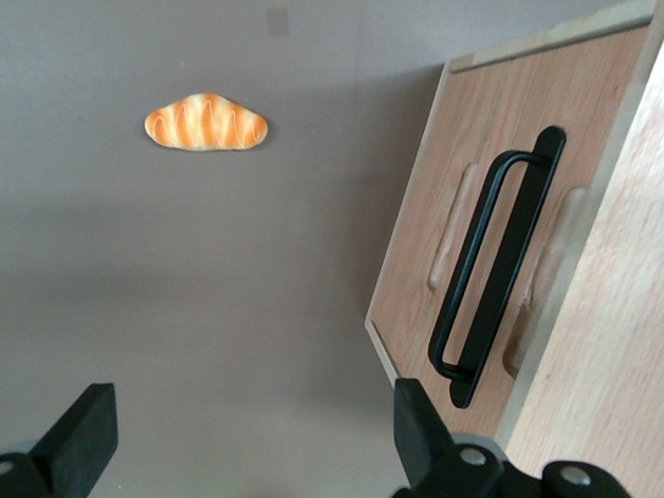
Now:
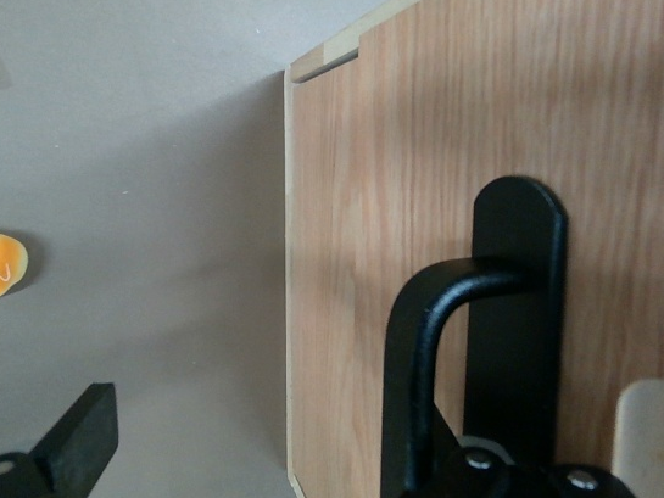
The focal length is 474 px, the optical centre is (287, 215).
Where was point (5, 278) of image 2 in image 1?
[256, 138]
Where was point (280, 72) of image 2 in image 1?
[441, 64]
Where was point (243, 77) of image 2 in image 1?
[417, 62]
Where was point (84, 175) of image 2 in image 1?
[309, 96]
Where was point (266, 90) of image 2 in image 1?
[429, 73]
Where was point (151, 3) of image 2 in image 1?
[377, 4]
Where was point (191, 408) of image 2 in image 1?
[322, 255]
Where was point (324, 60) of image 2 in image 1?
[472, 63]
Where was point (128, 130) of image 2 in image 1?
[341, 76]
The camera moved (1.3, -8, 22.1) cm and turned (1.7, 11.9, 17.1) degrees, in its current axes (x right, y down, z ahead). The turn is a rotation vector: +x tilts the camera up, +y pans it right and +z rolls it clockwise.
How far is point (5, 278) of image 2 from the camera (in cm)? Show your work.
In image 1: (256, 138)
Lens distortion: small
With the camera's turn undone = (256, 138) rotated by (-1.7, -11.9, -17.1) degrees = (136, 177)
Parallax in x = 136 - 5 = 131 px
Pixels from centre = 136 - 287 = -151 px
Depth = (focal length * move right - pixels from centre * move ahead) / parallax = (474 * 1.3 - (-151) * 22.1) / 131 = (616.2 - (-3337.1)) / 131 = 3953.3 / 131 = 30.2 cm
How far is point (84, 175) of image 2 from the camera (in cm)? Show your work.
In image 1: (309, 96)
Lens distortion: small
With the camera's turn undone = (309, 96) rotated by (-1.7, -11.9, -17.1) degrees = (177, 122)
Parallax in x = 177 - 84 = 93 px
Pixels from centre = 177 - 287 = -110 px
Depth = (focal length * move right - pixels from centre * move ahead) / parallax = (474 * 1.3 - (-110) * 22.1) / 93 = (616.2 - (-2431)) / 93 = 3047.2 / 93 = 32.8 cm
